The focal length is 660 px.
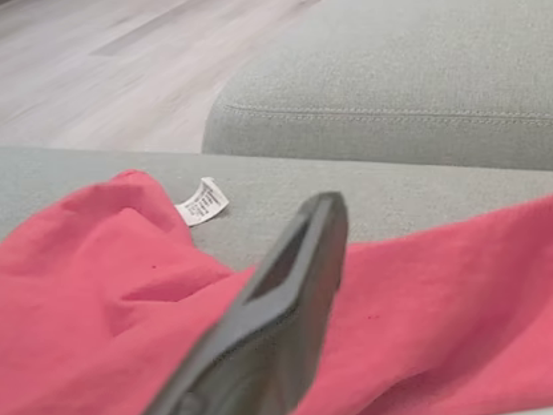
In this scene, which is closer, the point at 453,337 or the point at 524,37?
the point at 453,337

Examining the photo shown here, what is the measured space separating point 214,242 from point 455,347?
197 mm

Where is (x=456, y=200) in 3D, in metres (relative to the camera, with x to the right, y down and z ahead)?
(0.106, -0.003, 0.385)

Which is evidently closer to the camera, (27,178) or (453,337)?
(453,337)

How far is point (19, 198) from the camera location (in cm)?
51.0

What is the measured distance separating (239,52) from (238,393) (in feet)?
5.982

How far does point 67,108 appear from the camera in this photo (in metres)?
1.708

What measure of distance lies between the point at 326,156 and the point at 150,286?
12.80 inches

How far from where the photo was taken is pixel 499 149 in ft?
1.816

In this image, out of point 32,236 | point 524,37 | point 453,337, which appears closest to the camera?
point 453,337

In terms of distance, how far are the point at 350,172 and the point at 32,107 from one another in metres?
1.464

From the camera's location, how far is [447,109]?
579mm

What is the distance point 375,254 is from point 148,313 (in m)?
0.113

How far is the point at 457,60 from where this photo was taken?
614mm

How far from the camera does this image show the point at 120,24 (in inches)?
88.77

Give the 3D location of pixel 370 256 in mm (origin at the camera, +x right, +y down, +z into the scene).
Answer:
(34, 18, 247)

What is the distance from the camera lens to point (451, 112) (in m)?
0.576

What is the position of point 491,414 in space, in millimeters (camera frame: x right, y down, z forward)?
(70, 70, 214)

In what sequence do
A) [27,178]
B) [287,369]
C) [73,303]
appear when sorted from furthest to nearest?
[27,178]
[73,303]
[287,369]

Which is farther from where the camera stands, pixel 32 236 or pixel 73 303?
pixel 32 236

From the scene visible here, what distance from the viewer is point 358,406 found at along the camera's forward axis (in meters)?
0.219

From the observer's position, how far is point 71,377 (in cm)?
26.5

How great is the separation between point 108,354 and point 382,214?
0.175 metres
